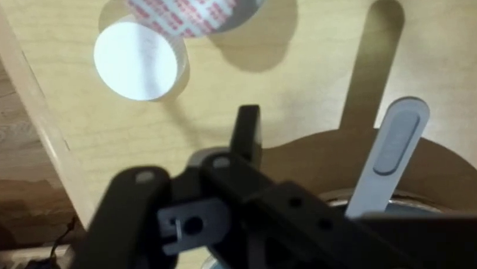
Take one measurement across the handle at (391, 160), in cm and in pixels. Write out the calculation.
Physical size ≈ 1.9 cm
Opposite edges: (370, 151), (405, 167)
Apparent size = √((405 - 370)² + (167 - 151)²) = 38 px
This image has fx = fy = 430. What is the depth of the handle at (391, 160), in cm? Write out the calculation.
Depth = focal length × physical size / apparent size = 430 × 1.9 / 38 = 21.5 cm
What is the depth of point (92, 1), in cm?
22.7
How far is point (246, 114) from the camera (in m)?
0.14
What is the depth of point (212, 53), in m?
0.23
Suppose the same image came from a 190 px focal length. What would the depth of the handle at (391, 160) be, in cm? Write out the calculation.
Depth = focal length × physical size / apparent size = 190 × 1.9 / 38 = 9.5 cm
